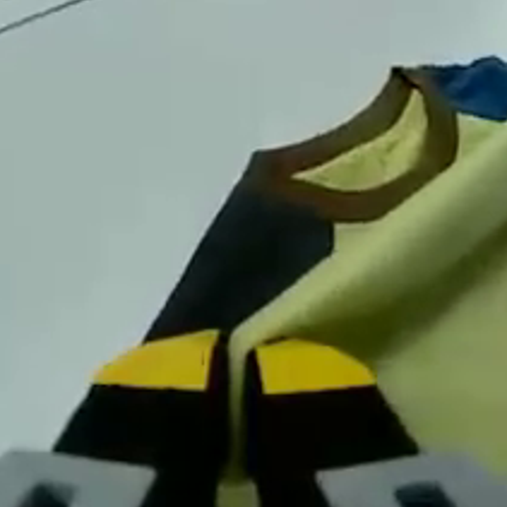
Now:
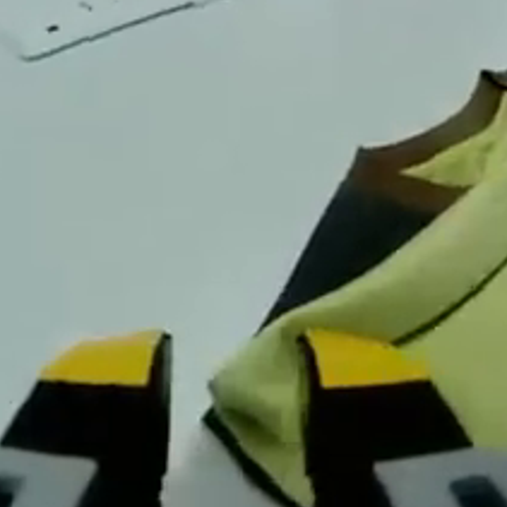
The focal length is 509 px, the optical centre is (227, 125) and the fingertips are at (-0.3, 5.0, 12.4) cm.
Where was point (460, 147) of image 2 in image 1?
[361, 149]
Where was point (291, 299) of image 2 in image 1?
[184, 303]
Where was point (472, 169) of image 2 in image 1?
[371, 172]
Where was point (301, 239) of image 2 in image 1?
[195, 242]
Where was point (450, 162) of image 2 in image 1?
[349, 164]
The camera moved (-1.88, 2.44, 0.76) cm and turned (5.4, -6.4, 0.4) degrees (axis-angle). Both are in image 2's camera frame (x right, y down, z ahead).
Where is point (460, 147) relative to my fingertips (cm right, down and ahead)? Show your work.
Match in image 1: (361, 149)
Lens distortion: large, but it mostly cancels out here
With the camera's turn undone = (361, 149) rotated by (-5.4, 6.4, -0.4) degrees = (426, 198)
Shift in y = 198 - 147 = 51 px
Pixels from centre = 198 - 125 = 73 px
Depth = (focal length * move down - pixels from centre * move ahead) / shift = (509 * 2.44 - 73 * 0.76) / 51 = (1241.96 - 55.48) / 51 = 1186.48 / 51 = 23.3 cm
Right of the camera ≈ 11.5 cm
Down from the camera ≈ 1.1 cm
From the fingertips = (right, down, depth) - fingertips = (11.5, 1.1, 23.3) - (-0.3, 5.0, 12.4) = (11.8, -3.9, 10.9) cm
Between the fingers? no
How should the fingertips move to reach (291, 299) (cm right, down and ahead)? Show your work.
Match in image 1: (184, 303)
Lens distortion: small
With the camera's turn undone = (184, 303) rotated by (-5.4, 6.4, -0.4) degrees = (242, 358)
Shift in y = 358 - 299 = 59 px
Pixels from centre = 358 - 125 = 233 px
Depth = (focal length * move down - pixels from centre * move ahead) / shift = (509 * 2.44 - 233 * 0.76) / 59 = (1241.96 - 177.08) / 59 = 1064.88 / 59 = 18.0 cm
Right of the camera ≈ 2.4 cm
Down from the camera ≈ 6.5 cm
From the fingertips = (right, down, depth) - fingertips = (2.4, 6.5, 18.0) - (-0.3, 5.0, 12.4) = (2.7, 1.5, 5.6) cm
Between the fingers? no
